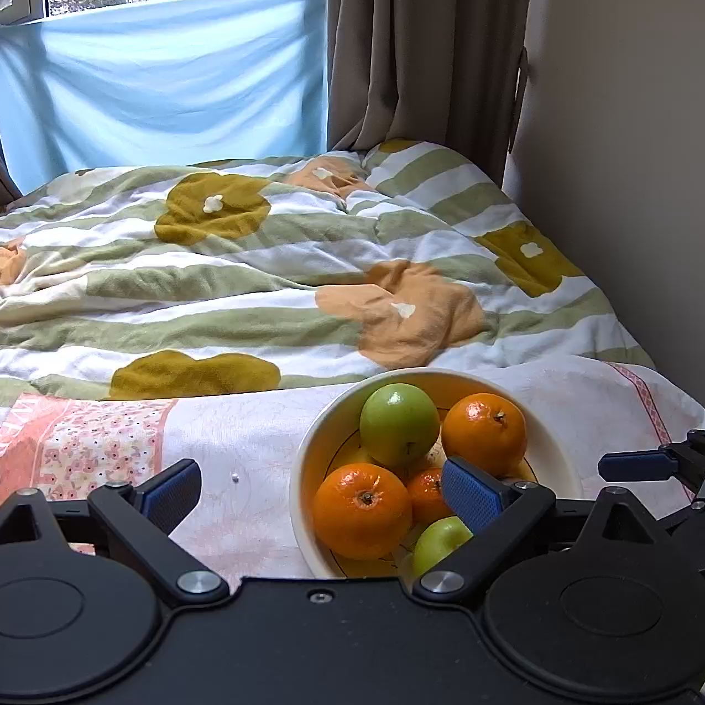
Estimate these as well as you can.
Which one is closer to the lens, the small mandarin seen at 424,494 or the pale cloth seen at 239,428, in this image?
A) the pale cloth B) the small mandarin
B) the small mandarin
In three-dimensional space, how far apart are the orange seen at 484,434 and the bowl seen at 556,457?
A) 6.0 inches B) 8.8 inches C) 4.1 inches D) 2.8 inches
D) 2.8 inches
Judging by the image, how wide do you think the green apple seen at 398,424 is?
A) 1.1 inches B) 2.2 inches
B) 2.2 inches
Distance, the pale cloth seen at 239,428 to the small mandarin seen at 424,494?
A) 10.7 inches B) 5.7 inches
B) 5.7 inches
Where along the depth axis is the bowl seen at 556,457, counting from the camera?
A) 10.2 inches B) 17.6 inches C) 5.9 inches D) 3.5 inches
A) 10.2 inches
